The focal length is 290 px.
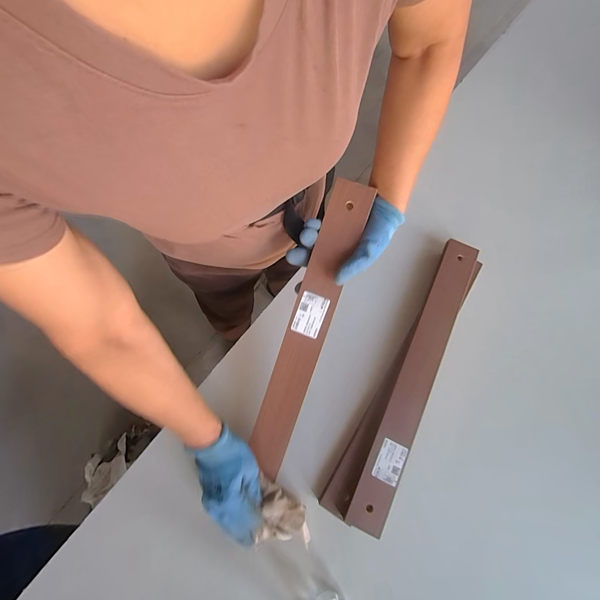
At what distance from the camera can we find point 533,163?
1039 mm

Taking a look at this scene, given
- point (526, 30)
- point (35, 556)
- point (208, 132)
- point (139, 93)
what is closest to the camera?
point (139, 93)

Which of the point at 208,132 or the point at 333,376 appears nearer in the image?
the point at 208,132

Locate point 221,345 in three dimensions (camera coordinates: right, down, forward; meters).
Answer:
(-0.349, 0.202, 1.294)

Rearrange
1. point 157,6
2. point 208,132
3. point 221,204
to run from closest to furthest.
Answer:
point 157,6
point 208,132
point 221,204

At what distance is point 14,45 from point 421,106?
1.189 ft

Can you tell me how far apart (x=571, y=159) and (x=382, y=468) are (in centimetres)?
115.3

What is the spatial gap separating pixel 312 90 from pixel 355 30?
1.69 inches

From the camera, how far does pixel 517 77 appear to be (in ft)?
3.452

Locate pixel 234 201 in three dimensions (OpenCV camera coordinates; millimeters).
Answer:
(-58, -88, 258)

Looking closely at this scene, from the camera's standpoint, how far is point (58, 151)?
15.4cm

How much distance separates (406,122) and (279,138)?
0.698 feet

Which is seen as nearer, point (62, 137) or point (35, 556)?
point (62, 137)

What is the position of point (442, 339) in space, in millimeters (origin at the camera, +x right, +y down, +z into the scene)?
(255, 71, 518)

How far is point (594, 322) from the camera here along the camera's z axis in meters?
0.947

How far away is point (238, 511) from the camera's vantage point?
401 mm

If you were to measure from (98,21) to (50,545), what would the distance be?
1.092 metres

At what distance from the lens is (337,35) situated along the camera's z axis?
0.189m

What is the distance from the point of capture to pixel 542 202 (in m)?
1.030

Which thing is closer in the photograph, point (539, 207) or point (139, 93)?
point (139, 93)

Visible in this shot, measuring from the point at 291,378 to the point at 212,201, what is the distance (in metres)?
0.283

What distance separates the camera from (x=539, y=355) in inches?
42.62

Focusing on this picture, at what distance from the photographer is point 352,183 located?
1.308 feet
